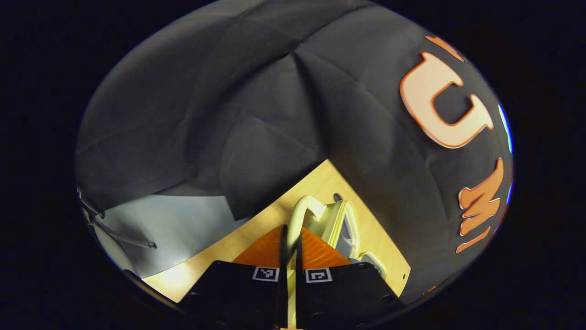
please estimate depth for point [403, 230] 17.6 in
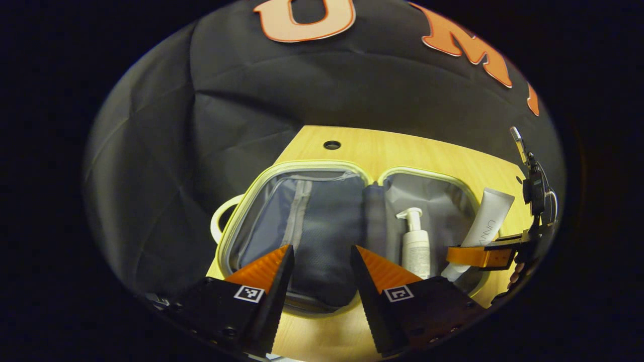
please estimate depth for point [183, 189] 19.2 in
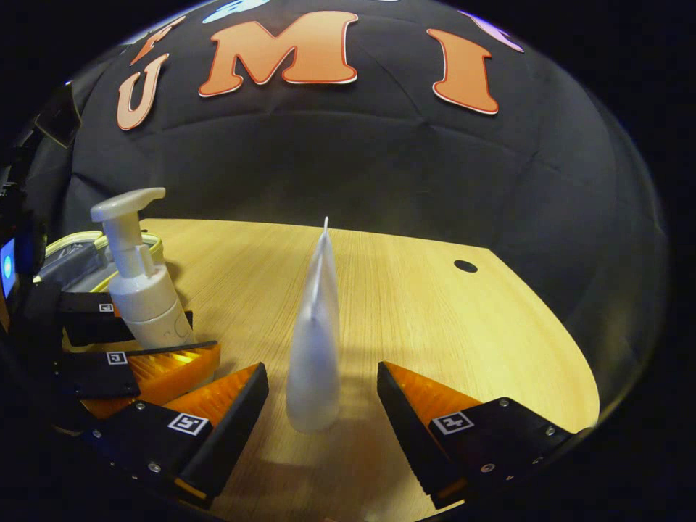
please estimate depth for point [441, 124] 14.4 in
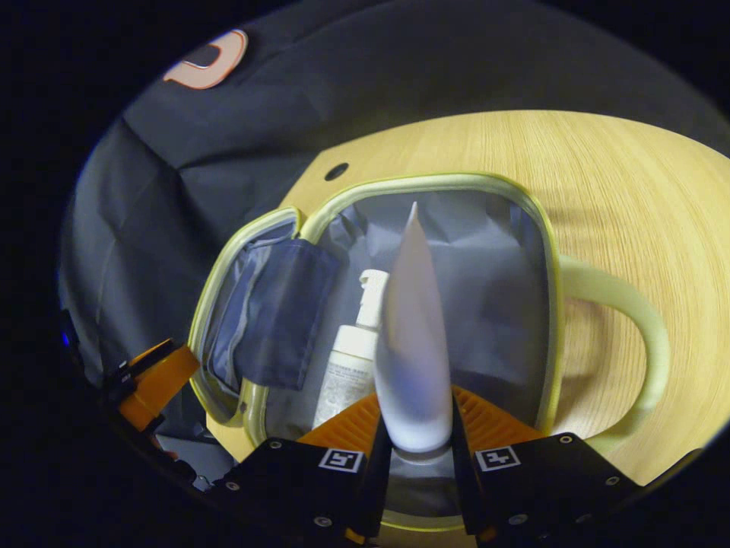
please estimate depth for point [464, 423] 3.2 in
